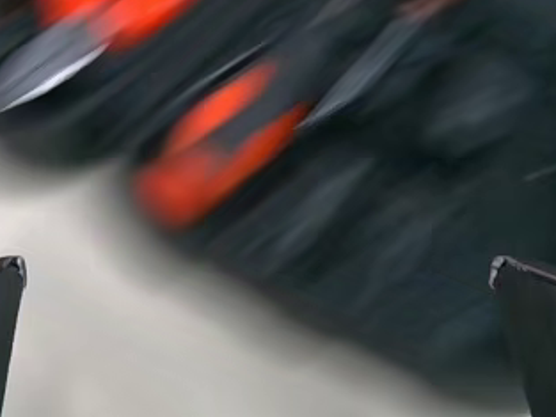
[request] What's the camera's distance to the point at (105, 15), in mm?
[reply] about 214 mm
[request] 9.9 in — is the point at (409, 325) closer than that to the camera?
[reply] yes
